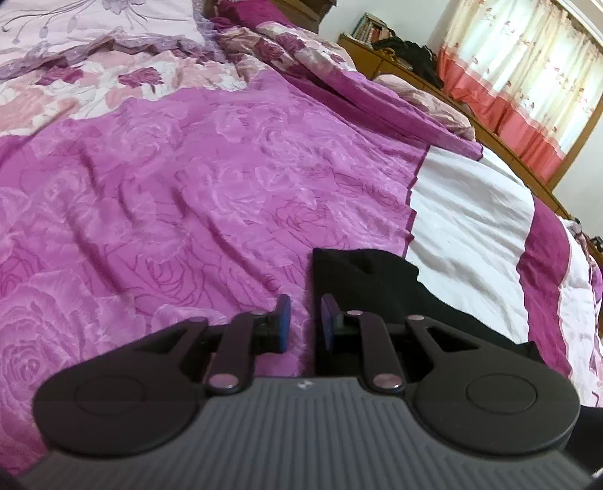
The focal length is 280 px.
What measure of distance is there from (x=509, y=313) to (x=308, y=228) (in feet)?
1.16

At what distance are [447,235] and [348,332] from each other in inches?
15.45

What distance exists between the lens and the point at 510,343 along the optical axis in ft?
0.96

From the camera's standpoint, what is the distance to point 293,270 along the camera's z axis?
228mm

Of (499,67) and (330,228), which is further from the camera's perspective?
(499,67)

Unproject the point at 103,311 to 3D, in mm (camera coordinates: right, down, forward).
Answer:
(-113, 44, 122)

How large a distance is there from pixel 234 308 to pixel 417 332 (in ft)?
0.41

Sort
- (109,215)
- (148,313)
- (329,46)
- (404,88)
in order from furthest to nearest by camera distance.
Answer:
(329,46), (404,88), (109,215), (148,313)

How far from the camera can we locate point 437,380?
0.06m

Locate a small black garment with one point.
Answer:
[372, 279]

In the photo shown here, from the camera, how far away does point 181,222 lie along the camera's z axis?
0.20 metres

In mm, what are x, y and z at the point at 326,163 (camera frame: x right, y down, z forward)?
(30, -102, 404)

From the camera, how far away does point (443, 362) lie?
0.06m

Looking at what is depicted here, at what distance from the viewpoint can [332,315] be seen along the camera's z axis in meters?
0.11

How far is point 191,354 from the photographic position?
0.07m

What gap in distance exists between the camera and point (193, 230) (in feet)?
0.65

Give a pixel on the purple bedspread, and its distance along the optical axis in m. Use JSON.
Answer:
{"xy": [188, 181], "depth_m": 0.229}

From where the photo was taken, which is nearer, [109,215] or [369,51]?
[109,215]

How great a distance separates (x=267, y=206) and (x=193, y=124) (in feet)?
0.48
